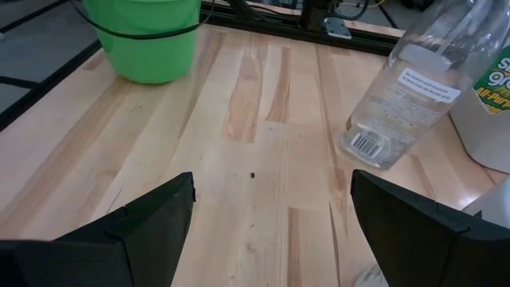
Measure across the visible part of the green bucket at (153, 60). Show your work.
Real size ≈ 11.7 cm
Opposite edges: (100, 41), (195, 41)
Size in pixels = 195 - 100 = 95 px
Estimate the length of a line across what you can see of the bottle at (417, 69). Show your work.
Real size ≈ 7.3 cm
Opposite edges: (392, 50), (456, 98)
Size in pixels = √((456 - 392)² + (98 - 50)²) = 80 px
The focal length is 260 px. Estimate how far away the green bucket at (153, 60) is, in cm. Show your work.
Distance = focal length × real size / size in pixels = 260 × 11.7 / 95 = 32.0 cm
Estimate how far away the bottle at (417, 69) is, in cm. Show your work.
Distance = focal length × real size / size in pixels = 260 × 7.3 / 80 = 23.7 cm
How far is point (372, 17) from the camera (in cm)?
309.6
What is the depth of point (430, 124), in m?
0.26
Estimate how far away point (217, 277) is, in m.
0.21
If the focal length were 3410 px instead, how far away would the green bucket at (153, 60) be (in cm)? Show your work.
Distance = focal length × real size / size in pixels = 3410 × 11.7 / 95 = 420.0 cm
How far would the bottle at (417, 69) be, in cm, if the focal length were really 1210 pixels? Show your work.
Distance = focal length × real size / size in pixels = 1210 × 7.3 / 80 = 110.4 cm
